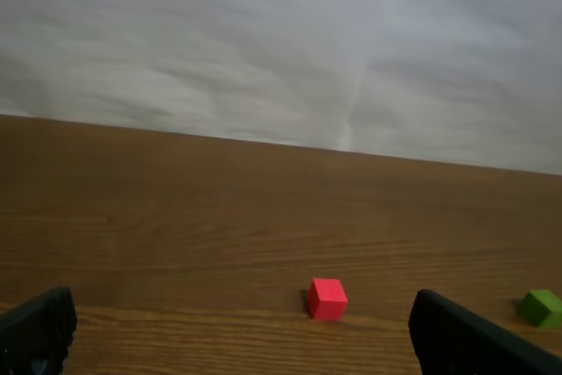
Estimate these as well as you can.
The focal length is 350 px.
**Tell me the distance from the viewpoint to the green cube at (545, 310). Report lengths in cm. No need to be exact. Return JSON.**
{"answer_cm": 34}

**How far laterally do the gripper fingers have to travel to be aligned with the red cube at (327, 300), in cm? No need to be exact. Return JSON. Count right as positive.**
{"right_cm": 7}

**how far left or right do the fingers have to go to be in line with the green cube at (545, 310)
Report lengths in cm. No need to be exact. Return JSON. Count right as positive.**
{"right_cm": 29}

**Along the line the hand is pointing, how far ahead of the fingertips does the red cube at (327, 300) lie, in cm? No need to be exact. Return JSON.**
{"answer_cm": 16}

